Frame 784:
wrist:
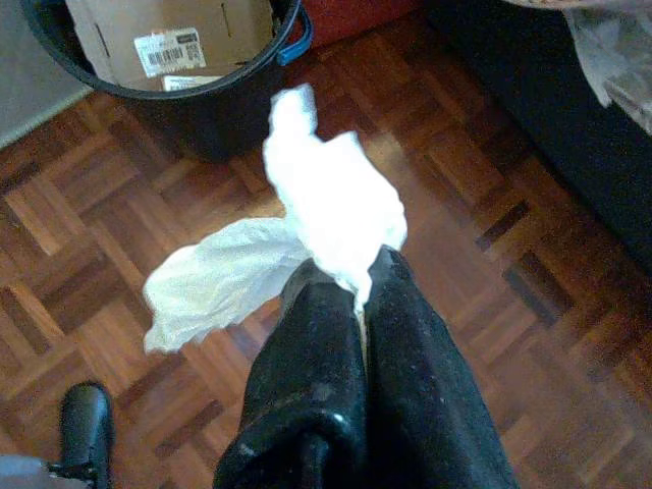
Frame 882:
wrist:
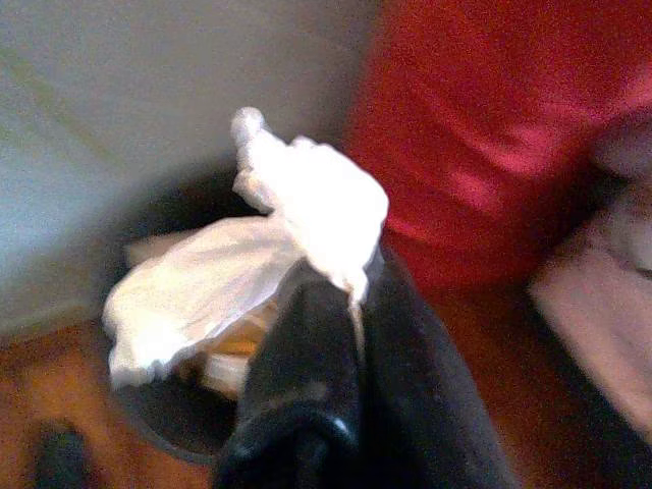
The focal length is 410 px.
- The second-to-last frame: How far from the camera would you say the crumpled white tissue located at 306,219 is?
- approx. 3 inches
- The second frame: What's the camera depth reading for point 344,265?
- approx. 3 inches
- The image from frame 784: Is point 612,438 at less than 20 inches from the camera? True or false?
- false
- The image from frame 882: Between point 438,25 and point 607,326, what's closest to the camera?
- point 438,25
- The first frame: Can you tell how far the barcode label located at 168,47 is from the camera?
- approx. 23 inches
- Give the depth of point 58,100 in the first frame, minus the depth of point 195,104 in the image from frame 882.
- 13 inches
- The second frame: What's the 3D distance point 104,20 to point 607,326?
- approx. 21 inches
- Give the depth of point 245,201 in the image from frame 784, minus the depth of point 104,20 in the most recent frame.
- 17 inches
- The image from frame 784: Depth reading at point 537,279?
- approx. 29 inches
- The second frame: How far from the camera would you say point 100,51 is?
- approx. 11 inches
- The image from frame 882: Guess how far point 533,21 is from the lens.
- approx. 8 inches
